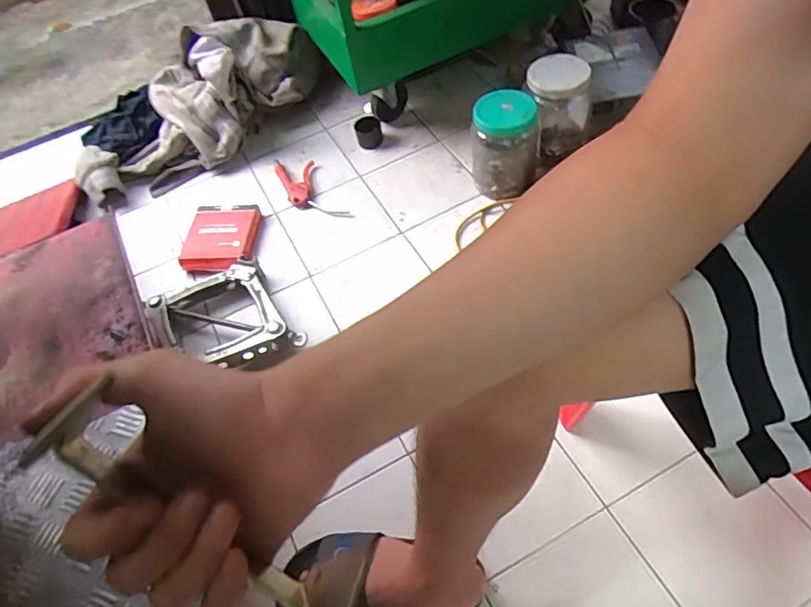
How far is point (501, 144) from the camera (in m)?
0.99
